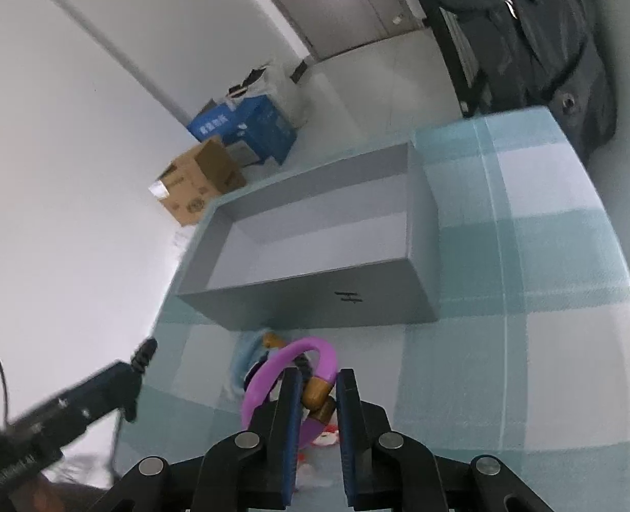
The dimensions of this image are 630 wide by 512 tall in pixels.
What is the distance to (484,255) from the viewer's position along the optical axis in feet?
0.589

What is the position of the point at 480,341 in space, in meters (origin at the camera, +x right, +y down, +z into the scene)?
(0.090, 0.044, 0.150)

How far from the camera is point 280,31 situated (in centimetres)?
192.5

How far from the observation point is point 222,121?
46.22 inches

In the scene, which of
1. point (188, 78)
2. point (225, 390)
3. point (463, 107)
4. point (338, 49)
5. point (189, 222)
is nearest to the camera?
point (225, 390)

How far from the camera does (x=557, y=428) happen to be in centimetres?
10.0

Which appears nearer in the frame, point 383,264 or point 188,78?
point 383,264

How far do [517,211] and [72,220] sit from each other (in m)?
1.115

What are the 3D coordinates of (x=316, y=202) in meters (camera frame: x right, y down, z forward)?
(0.001, -0.043, 0.250)

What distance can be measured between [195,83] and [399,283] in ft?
5.138

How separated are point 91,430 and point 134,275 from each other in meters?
0.551

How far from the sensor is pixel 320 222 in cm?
26.6

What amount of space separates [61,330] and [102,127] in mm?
712

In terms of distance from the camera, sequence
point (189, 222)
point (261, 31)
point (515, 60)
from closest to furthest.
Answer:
point (515, 60), point (189, 222), point (261, 31)

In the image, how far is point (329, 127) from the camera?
1.335 meters

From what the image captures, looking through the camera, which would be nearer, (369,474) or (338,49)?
(369,474)

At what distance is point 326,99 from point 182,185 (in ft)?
3.221

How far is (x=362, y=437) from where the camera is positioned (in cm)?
7.5

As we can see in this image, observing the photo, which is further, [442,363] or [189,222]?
[189,222]

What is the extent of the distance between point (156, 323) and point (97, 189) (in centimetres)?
84.3

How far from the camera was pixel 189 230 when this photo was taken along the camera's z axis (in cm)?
108.3

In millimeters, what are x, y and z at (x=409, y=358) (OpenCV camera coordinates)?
(54, 57, 168)

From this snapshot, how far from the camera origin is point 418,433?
5.44 inches
